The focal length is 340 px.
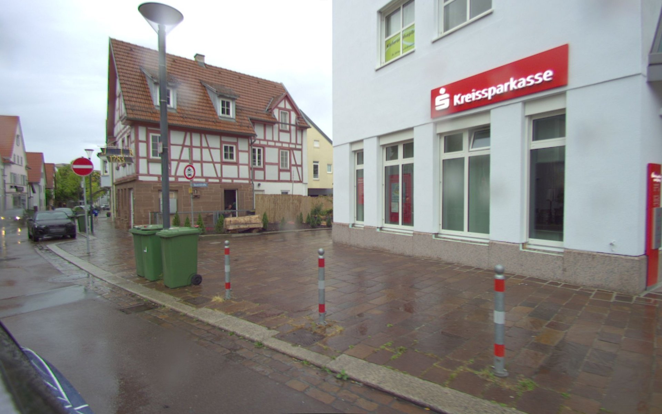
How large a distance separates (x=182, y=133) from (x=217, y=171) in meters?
2.74

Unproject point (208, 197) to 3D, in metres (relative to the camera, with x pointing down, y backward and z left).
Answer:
(-0.48, -19.37, 6.60)

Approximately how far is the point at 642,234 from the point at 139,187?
18.4 metres

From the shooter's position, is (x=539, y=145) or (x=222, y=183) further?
(x=222, y=183)

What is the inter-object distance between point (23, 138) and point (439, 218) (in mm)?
68652

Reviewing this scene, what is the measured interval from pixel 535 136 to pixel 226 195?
64.9 ft

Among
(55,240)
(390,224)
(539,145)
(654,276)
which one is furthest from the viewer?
(55,240)

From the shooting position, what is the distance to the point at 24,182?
5559 cm

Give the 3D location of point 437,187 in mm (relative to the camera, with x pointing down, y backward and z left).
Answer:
(-428, -8252, -2663)

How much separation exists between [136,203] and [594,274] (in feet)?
58.7

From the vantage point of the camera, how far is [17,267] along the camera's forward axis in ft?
29.7

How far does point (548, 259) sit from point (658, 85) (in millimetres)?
2998

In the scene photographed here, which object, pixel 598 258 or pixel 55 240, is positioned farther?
pixel 55 240

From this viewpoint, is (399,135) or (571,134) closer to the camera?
(571,134)

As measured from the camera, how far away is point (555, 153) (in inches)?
253

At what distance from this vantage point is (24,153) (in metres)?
54.9

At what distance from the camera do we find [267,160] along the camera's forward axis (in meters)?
23.3

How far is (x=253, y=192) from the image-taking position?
21.3 m

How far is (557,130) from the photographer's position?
631 cm

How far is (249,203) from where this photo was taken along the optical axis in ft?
69.3

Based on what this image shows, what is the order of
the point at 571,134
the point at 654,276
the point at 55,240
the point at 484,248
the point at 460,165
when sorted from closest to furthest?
1. the point at 654,276
2. the point at 571,134
3. the point at 484,248
4. the point at 460,165
5. the point at 55,240

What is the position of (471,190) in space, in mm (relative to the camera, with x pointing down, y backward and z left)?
(-324, -7687, -3248)

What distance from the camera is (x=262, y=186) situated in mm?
23152
